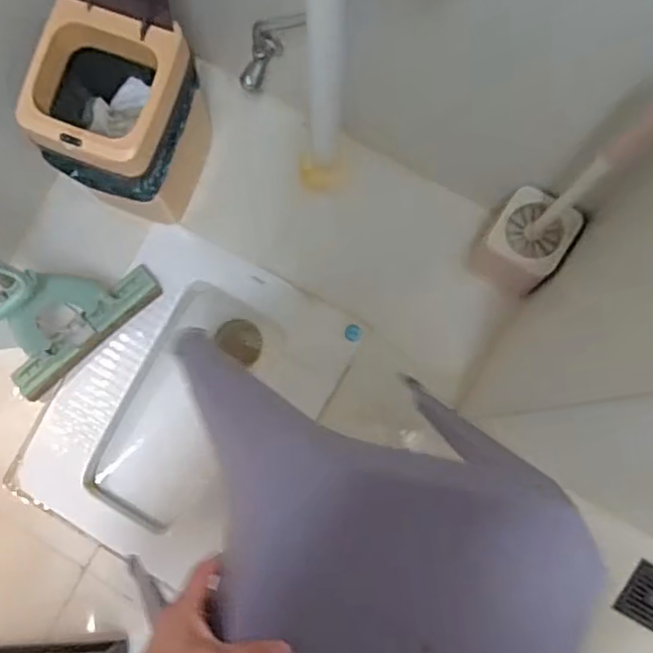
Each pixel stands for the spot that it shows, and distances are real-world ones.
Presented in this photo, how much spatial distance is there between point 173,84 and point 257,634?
0.776m

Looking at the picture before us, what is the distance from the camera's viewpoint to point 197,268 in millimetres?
1163

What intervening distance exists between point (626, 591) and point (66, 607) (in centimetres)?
100.4

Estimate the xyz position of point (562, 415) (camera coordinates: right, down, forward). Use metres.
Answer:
(0.424, 0.173, 1.181)

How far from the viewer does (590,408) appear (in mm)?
1159

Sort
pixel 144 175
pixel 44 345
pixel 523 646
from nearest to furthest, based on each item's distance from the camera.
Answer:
pixel 523 646
pixel 144 175
pixel 44 345

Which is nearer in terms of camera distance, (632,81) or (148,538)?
(632,81)

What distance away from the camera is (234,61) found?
42.46 inches

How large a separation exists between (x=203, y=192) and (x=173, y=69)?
0.271 m

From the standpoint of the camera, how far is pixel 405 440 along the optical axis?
109.3 centimetres

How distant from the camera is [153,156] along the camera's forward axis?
3.041ft

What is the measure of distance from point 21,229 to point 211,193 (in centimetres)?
36.3

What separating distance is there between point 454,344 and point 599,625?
0.558 metres

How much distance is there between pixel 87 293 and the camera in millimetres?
1043

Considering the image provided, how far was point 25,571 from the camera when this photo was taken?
104.8 centimetres

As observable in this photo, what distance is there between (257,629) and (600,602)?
876mm

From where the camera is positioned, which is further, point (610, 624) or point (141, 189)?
point (610, 624)

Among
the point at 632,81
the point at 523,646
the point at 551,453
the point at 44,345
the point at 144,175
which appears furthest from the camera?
the point at 551,453

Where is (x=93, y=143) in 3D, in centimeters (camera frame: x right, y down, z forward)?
(-33.1, -25.2, 88.4)

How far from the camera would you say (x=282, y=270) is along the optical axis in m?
1.155

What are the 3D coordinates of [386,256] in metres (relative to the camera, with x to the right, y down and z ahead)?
(0.095, -0.110, 1.110)

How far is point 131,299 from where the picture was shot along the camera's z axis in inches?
43.66

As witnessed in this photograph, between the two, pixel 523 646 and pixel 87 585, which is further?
pixel 87 585
